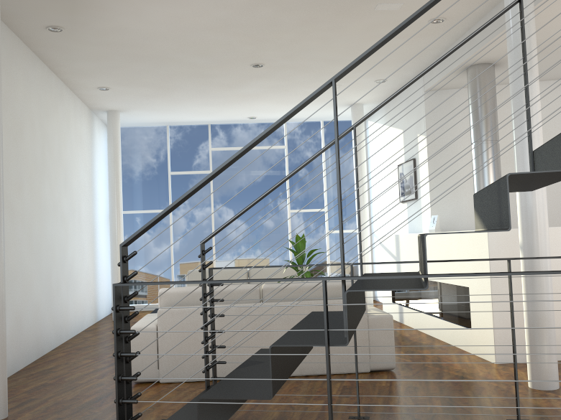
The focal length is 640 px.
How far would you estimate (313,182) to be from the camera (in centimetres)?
850

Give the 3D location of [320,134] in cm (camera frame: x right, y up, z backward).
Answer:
(53, 101, -855)

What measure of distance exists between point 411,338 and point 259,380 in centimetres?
314

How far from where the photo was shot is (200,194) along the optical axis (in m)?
8.35

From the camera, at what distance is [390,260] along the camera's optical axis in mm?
6415

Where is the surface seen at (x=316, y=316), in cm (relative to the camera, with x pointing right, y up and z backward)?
(15, -45, -273)

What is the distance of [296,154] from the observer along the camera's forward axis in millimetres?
8504

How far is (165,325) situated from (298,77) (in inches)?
127

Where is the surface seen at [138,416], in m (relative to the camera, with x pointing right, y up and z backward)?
(-0.47, -0.69, -2.10)

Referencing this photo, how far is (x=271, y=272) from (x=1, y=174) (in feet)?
12.3

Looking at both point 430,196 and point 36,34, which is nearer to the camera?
point 36,34

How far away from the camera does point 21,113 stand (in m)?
4.65

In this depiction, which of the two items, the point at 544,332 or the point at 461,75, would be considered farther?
the point at 461,75

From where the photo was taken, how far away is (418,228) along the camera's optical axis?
6.46 metres

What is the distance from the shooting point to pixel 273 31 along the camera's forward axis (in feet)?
15.8

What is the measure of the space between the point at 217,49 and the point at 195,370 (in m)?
2.65

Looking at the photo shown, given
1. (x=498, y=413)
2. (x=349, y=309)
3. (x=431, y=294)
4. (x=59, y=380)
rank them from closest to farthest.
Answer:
(x=349, y=309)
(x=498, y=413)
(x=59, y=380)
(x=431, y=294)

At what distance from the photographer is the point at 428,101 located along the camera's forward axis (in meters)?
6.14

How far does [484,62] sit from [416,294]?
6.74 feet

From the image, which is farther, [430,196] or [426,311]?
[430,196]

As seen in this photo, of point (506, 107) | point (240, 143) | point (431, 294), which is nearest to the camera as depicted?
point (431, 294)

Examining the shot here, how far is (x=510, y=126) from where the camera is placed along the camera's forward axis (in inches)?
236

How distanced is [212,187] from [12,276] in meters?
4.21
